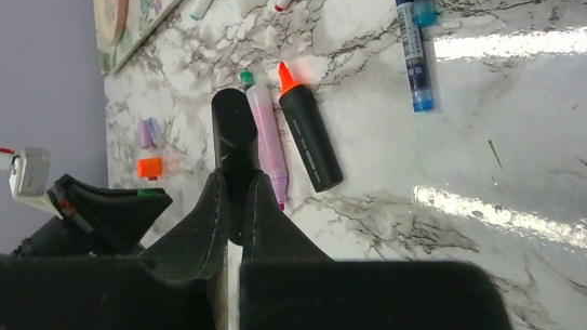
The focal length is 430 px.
the highlighter at (297, 102) aperture needed: 2.6 centimeters
range to the highlighter at (297, 102): 29.6 centimeters
